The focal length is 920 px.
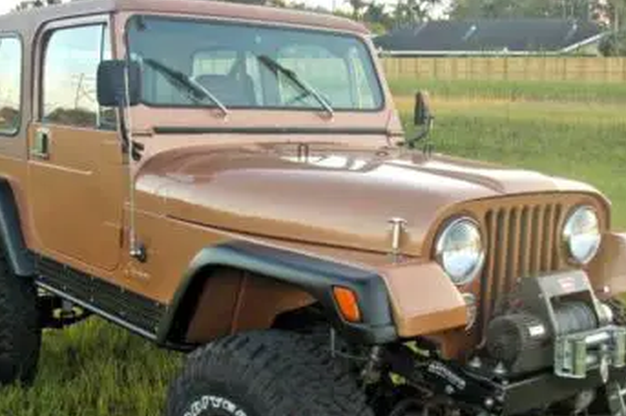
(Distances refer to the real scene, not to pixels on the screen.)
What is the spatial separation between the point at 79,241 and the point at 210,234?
3.44 feet

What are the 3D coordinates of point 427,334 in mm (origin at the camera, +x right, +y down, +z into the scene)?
(348, 386, 2821)

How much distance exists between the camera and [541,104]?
2192 centimetres

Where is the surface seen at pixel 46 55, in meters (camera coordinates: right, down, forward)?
(-1.28, -0.73, 4.40)

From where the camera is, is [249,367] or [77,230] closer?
[249,367]

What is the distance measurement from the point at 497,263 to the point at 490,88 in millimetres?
23783

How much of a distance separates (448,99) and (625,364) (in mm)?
21294

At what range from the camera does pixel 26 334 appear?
15.0 feet

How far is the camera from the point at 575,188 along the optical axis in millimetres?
3204

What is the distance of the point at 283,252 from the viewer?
2886mm

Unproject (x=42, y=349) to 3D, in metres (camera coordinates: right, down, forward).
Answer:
(-1.59, 0.83, 5.34)

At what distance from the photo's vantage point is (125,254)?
3.74 m

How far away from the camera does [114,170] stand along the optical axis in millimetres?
3740

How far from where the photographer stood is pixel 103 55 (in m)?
3.88

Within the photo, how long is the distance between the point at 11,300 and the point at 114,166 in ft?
4.14

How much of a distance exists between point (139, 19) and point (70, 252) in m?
1.10

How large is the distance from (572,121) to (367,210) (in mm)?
16111

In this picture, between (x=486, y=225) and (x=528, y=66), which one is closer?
(x=486, y=225)

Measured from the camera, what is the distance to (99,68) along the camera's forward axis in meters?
3.49

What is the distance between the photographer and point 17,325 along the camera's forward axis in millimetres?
4529

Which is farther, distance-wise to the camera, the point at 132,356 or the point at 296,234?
the point at 132,356

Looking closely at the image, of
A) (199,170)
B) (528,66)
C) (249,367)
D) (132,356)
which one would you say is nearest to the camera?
(249,367)

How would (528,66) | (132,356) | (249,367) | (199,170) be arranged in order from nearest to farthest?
(249,367), (199,170), (132,356), (528,66)
